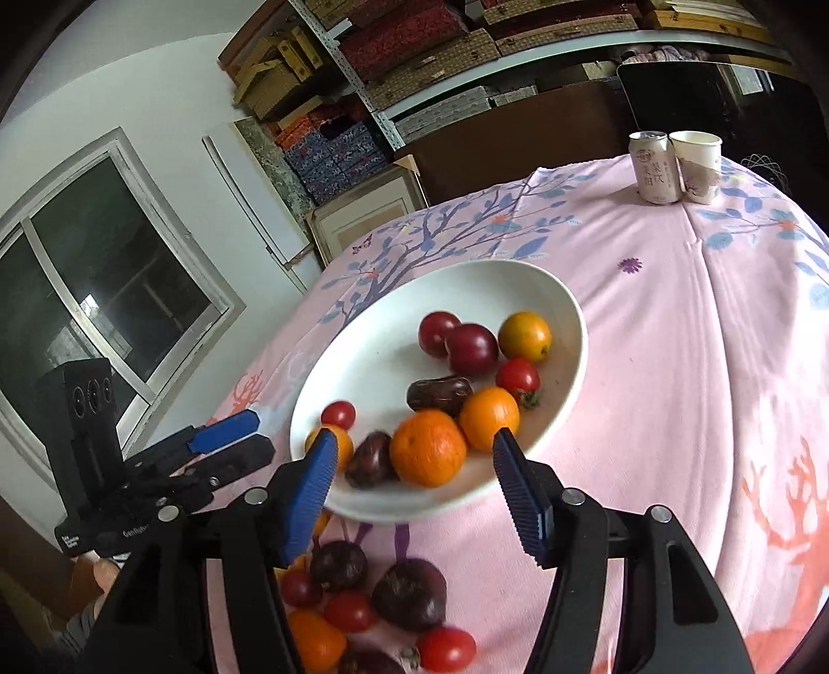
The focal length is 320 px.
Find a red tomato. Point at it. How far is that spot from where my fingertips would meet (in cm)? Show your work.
Where the fingertips would meet: at (419, 441), depth ≈ 12.9 cm
Red tomato: at (341, 412), depth ≈ 25.6 cm
Ahead = object depth - fingertip depth = 25.6 - 12.9 = 12.7 cm
Right of the fingertips ≈ -6.4 cm
Down from the fingertips ≈ 1.2 cm
Straight-line distance = √(ahead² + right² + down²) = √(12.7² + (-6.4)² + 1.2²) = 14.3 cm
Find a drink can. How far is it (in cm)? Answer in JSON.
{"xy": [652, 151], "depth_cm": 24.1}
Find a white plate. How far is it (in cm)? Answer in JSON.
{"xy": [369, 366], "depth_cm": 32.5}
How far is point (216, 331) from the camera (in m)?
1.206
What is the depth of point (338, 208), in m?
1.357
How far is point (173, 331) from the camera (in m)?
1.097
